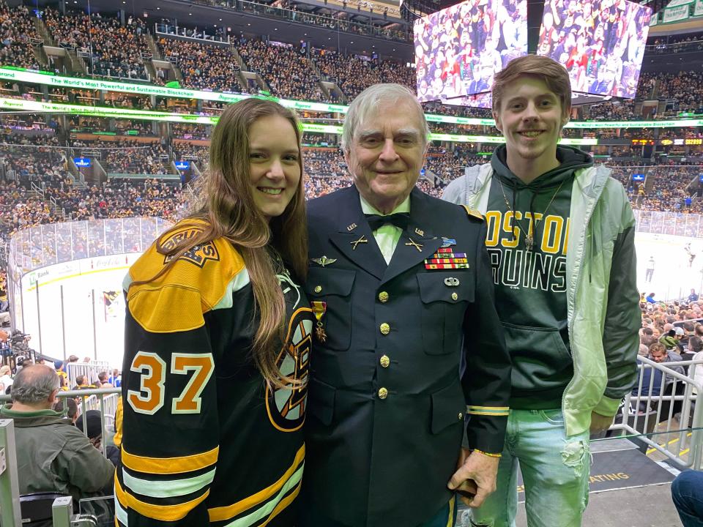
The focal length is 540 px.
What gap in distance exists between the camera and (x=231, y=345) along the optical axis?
4.50ft

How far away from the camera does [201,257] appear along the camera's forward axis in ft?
4.28

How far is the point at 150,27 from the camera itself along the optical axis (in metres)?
29.2

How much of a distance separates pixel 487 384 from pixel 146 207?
20.2 m

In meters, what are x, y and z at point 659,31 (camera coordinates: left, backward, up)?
(-20.97, -36.69, 15.84)

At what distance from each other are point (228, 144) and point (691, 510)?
193cm

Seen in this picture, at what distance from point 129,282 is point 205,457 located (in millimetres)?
466

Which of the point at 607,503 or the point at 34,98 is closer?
the point at 607,503

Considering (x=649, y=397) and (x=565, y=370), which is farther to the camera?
(x=649, y=397)

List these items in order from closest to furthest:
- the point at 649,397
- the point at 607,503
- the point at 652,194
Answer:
the point at 607,503
the point at 649,397
the point at 652,194

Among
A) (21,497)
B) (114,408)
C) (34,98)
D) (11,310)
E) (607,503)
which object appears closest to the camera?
(21,497)

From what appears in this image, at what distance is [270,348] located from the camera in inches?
54.7

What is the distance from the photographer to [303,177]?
1.69 metres

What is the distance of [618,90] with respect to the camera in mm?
19828

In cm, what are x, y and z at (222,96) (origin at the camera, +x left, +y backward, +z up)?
(638, -2675, 831)

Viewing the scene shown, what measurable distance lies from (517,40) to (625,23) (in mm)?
4531

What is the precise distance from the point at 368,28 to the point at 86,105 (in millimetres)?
17690

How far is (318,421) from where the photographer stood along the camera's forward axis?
1.62 meters

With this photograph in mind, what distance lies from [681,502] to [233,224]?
5.87 ft

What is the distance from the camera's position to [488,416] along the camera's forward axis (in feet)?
5.66

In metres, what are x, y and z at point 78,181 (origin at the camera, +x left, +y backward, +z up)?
(10.10, -19.95, 3.02)

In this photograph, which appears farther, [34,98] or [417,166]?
[34,98]

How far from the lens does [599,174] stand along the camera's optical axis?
1924mm
